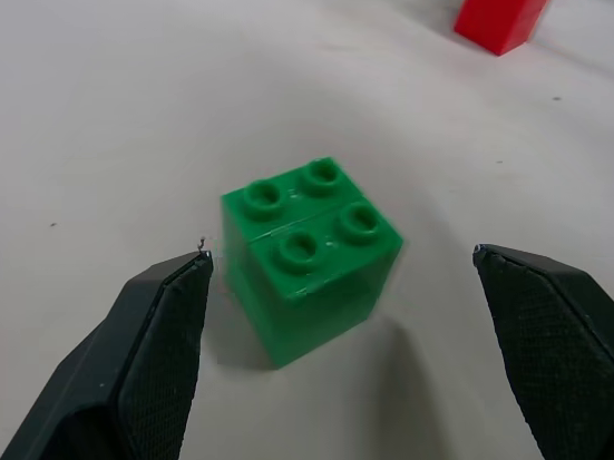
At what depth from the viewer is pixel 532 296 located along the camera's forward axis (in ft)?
0.256

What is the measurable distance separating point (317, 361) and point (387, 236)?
3.9 centimetres

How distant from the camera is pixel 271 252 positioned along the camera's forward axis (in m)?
0.104

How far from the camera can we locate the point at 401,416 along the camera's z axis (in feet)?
0.359

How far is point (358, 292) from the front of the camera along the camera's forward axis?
0.112 meters

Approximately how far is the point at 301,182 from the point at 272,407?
0.192 feet

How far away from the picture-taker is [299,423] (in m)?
0.106

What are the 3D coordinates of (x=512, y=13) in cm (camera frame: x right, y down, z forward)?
(10.3, -10.8, 22.0)

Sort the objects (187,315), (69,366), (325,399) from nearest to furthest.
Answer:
(69,366) < (187,315) < (325,399)

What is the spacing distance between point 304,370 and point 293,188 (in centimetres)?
4.9

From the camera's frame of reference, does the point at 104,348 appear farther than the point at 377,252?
No

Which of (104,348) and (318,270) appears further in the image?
(318,270)

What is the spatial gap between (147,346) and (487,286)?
2.94 inches

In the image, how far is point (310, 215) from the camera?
112mm

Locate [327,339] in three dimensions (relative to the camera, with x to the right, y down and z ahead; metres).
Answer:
(0.006, 0.030, 0.120)

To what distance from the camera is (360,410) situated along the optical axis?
0.110 m

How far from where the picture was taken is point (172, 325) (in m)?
0.073

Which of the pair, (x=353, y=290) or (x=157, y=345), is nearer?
(x=157, y=345)

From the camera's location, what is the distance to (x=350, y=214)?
0.363ft

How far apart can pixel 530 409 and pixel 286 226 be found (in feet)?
0.212

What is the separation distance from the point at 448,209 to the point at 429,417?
74 millimetres

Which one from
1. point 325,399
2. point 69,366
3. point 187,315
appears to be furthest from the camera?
point 325,399

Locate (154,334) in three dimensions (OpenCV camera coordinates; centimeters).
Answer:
(-2.3, 1.6, 6.5)
